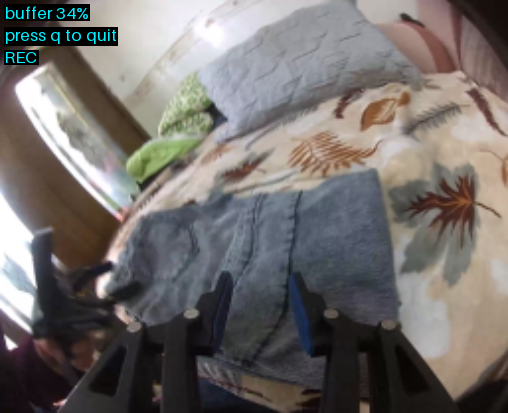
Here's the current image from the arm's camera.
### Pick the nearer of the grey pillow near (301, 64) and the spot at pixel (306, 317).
The spot at pixel (306, 317)

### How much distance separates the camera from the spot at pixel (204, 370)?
0.167 meters

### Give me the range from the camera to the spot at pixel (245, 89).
0.472 meters

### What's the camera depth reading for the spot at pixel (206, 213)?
0.297 meters

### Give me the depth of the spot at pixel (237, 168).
0.400 meters

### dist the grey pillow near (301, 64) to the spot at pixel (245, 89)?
0.183 meters

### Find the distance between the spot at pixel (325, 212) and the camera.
0.164 meters

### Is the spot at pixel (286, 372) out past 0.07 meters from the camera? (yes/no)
Yes

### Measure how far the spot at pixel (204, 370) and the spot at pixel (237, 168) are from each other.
0.366 meters

